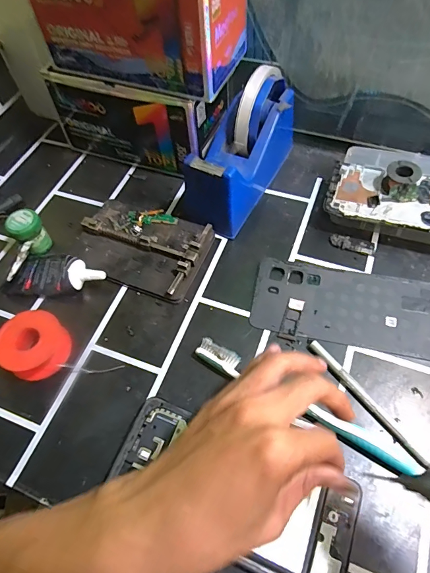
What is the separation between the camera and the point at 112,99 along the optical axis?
1.338 ft

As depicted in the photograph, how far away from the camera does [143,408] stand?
292 mm

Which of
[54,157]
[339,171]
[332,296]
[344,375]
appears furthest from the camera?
[54,157]

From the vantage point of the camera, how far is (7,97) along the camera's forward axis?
0.466 m

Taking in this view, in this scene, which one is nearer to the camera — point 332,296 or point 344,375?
point 344,375

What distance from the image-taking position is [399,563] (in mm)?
242

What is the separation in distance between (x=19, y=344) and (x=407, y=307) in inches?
12.97

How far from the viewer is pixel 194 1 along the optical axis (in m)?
0.281

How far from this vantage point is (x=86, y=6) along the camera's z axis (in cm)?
31.8

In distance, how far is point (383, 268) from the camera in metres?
0.355

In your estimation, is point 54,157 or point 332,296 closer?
point 332,296

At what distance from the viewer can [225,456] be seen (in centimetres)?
18.1

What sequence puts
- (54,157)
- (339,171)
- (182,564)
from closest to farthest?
(182,564) → (339,171) → (54,157)

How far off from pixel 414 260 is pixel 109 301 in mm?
291

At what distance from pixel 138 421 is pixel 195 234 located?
0.602 feet

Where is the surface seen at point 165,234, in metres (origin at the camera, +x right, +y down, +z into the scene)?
(-0.050, -0.053, 0.384)

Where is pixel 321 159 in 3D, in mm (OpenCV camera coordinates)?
(123, -147, 435)

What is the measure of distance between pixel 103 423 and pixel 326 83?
0.384 m

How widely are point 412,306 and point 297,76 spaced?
10.21 inches

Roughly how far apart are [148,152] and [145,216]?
83 mm

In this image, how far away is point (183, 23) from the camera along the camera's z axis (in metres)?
0.297

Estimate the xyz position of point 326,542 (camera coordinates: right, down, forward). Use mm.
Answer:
(72, 165, 243)
